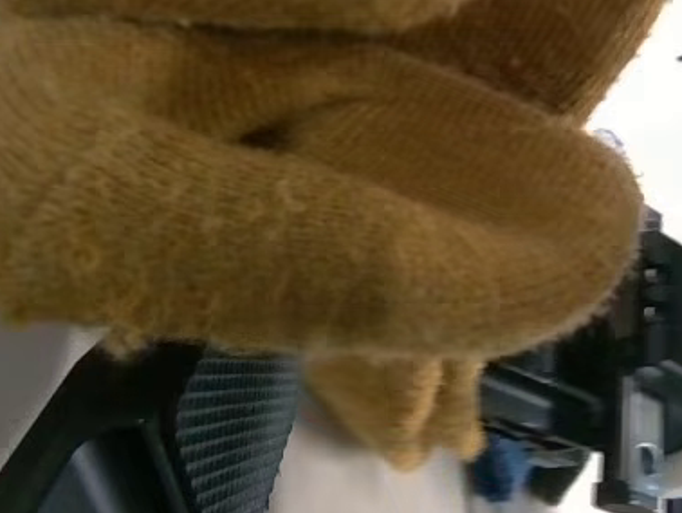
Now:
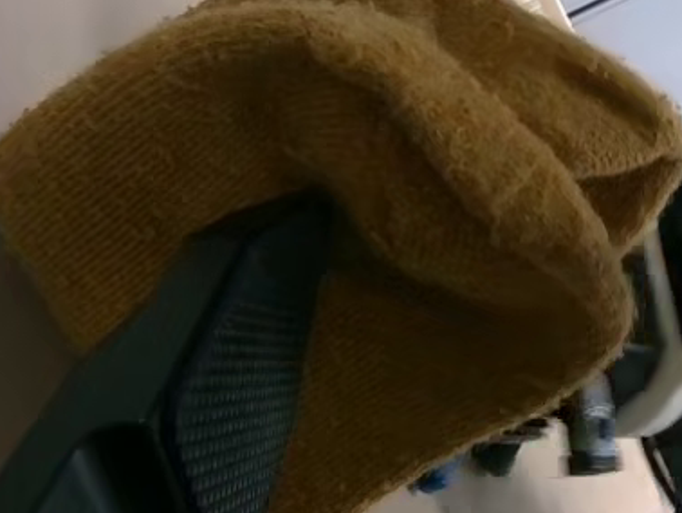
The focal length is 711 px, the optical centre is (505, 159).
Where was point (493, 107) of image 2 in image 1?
moved
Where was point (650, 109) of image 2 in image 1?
moved
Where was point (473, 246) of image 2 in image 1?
moved
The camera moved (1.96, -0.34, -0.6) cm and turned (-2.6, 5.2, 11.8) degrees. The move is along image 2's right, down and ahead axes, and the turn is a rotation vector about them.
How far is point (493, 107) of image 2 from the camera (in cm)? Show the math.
In image 1: it moved, so can't triangulate
Depth ≈ 8.8 cm
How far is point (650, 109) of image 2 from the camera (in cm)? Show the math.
In image 1: it moved, so can't triangulate
Depth ≈ 10.8 cm
